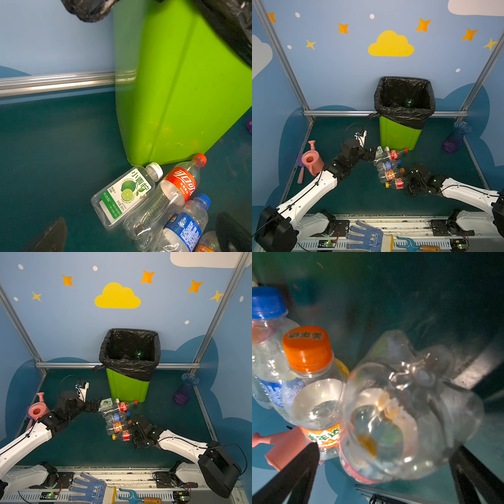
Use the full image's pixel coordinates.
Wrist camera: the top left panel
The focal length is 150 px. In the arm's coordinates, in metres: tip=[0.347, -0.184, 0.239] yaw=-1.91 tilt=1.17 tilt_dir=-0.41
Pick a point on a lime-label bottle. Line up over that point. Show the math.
Lime-label bottle: pixel (124, 195)
Going straight down, the gripper lands at: (119, 250)
Offset right in the image ≈ 0.002 m
Offset up in the image ≈ 0.076 m
Image right, in the arm's axes = (cos(yaw), sin(yaw)) = (cos(-1.91), sin(-1.91)) = (-0.333, -0.943)
Image up, in the arm's axes = (-sin(yaw), cos(yaw)) = (0.943, -0.333)
Move = offset right * image right + offset up * image up = 0.002 * (-0.333, -0.943) + 0.076 * (0.943, -0.333) = (0.071, -0.027) m
New position = tip + move = (0.347, -0.184) + (0.071, -0.027) = (0.418, -0.211) m
Length of the move = sqrt(0.071^2 + (-0.027)^2) = 0.076 m
Lined up before moving (within 0.02 m)? 0.076 >= 0.02, so no
